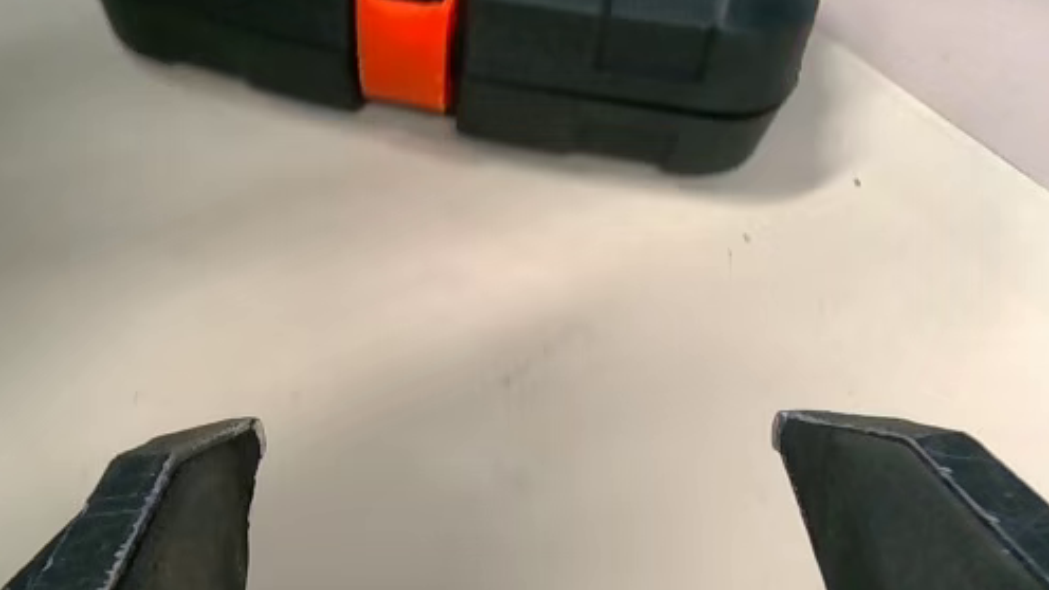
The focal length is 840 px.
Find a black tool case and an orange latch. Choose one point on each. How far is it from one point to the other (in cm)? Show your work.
Black tool case: at (641, 39), depth: about 22.1 cm
Orange latch: at (402, 32), depth: about 22.7 cm
Difference across the image: about 6.4 cm
Depth difference = 22.7 - 22.1 = 0.6 cm
Straight-line distance = sqrt(difference across the image^2 + depth difference^2) = sqrt(6.4^2 + 0.6^2) = 6.4 cm
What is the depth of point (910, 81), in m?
0.286
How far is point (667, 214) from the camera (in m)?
0.236
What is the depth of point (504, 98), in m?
0.237
